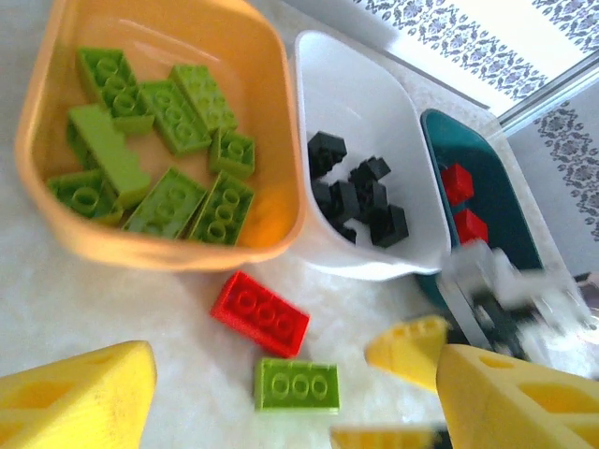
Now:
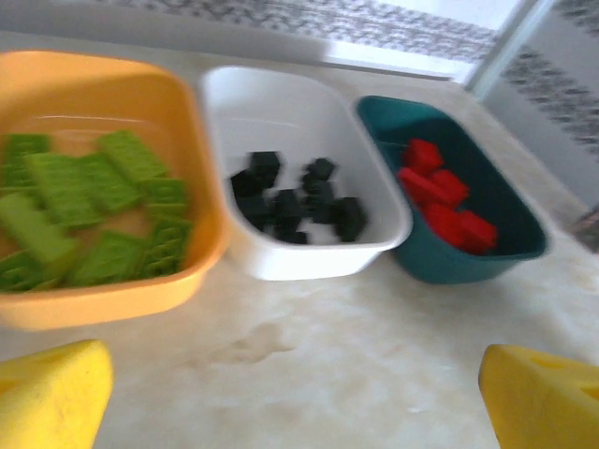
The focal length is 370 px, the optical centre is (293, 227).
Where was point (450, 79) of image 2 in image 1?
[489, 108]
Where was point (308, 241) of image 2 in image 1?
[355, 239]
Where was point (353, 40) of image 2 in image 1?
[423, 40]
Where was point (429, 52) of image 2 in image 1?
[482, 77]
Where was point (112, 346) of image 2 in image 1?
[158, 293]
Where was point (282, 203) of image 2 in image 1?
[339, 194]
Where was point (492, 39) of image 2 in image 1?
[540, 84]
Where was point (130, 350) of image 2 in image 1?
[174, 302]
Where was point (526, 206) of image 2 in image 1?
[539, 262]
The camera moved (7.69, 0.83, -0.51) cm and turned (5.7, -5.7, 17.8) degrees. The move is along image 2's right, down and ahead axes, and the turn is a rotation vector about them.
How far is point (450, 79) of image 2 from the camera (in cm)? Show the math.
Match in image 1: (489, 108)
Lens distortion: small
With the camera's turn undone = (489, 108) rotated by (-5.7, 5.7, -17.8) degrees = (488, 82)
Shift in x = 488 - 450 = 38 px
Pixels from centre = 488 - 293 = 195 px
Depth = (focal length · move right - pixels from centre · move ahead) / shift = (370 · 7.69 - 195 · (-0.51)) / 38 = (2845.3 - (-99.45)) / 38 = 2944.75 / 38 = 77.5 cm
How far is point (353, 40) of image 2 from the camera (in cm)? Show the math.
Match in image 1: (423, 40)
Lens distortion: small
With the camera's turn undone = (423, 40) rotated by (-5.7, 5.7, -17.8) degrees = (400, 43)
Shift in x = 400 - 353 = 47 px
Pixels from centre = 400 - 293 = 107 px
Depth = (focal length · move right - pixels from centre · move ahead) / shift = (370 · 7.69 - 107 · (-0.51)) / 47 = (2845.3 - (-54.57)) / 47 = 2899.87 / 47 = 61.7 cm
